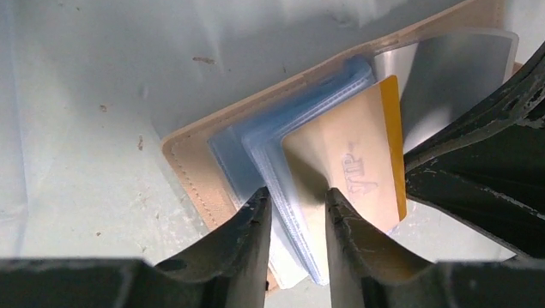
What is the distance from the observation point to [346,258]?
0.276 feet

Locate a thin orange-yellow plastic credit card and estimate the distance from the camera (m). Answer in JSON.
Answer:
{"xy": [366, 167], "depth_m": 0.152}

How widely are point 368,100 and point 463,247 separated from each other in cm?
18.9

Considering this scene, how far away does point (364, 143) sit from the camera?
0.482 ft

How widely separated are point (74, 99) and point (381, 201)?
4.97 inches

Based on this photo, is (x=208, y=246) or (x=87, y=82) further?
(x=87, y=82)

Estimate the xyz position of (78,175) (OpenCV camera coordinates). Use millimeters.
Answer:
(-67, 7, 133)

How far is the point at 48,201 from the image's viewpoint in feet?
0.44

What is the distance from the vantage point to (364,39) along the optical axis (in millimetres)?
146

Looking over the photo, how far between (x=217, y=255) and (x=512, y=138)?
0.11 m

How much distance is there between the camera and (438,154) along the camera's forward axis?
0.499 ft

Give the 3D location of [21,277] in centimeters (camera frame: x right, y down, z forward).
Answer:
(-2.3, 1.1, 3.6)

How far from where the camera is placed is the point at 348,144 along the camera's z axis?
144 mm

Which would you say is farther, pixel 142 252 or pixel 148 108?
pixel 142 252

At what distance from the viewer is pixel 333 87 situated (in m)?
0.14

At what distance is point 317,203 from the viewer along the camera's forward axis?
0.492 ft

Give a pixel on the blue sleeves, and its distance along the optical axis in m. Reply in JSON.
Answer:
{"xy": [237, 150], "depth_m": 0.142}

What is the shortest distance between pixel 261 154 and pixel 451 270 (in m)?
0.10
